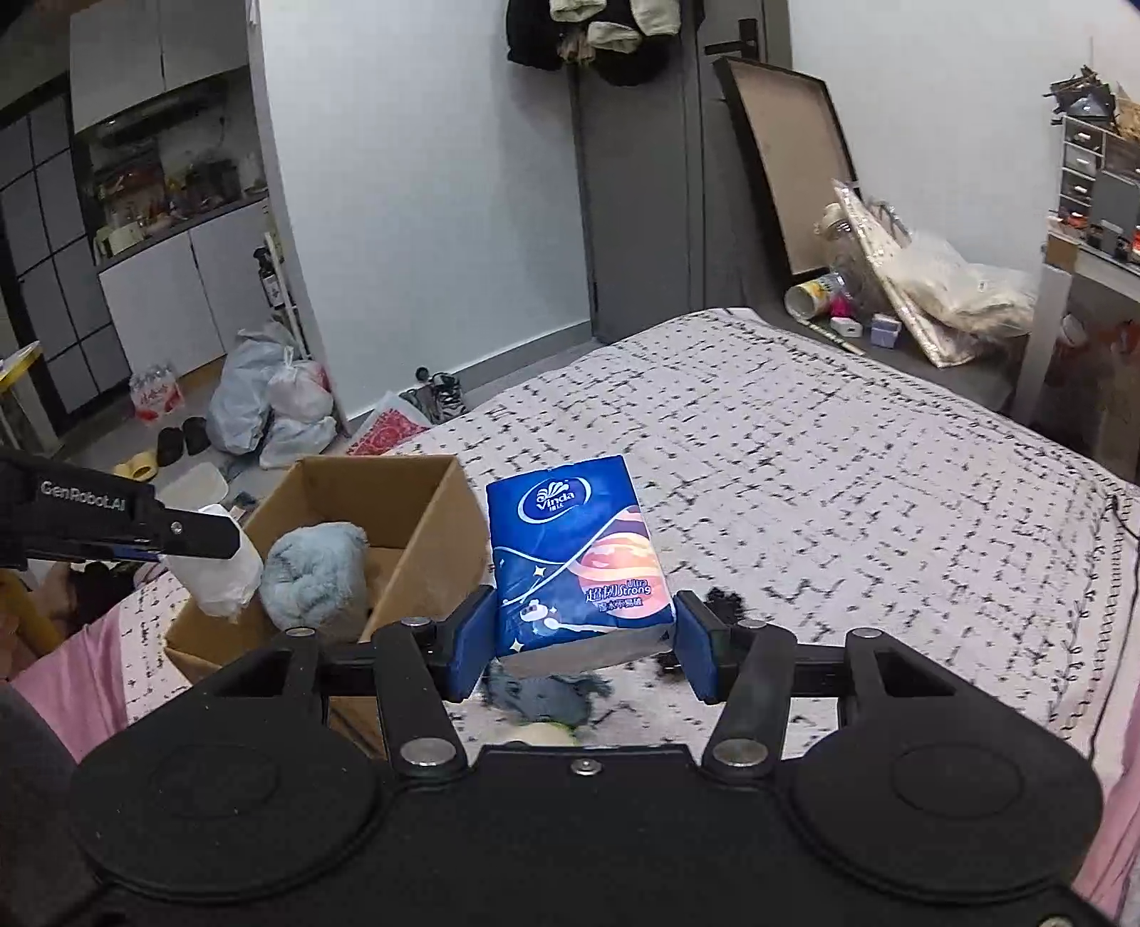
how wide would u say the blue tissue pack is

About 0.043 m

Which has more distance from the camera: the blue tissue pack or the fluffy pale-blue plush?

The fluffy pale-blue plush

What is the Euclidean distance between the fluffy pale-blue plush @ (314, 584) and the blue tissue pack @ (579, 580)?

About 0.257 m

